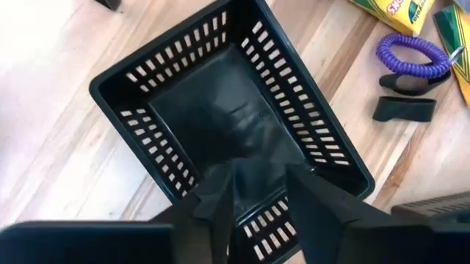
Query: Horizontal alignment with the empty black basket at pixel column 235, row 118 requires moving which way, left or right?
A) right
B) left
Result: B)
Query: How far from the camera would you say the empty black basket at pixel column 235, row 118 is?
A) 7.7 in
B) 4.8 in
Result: A)
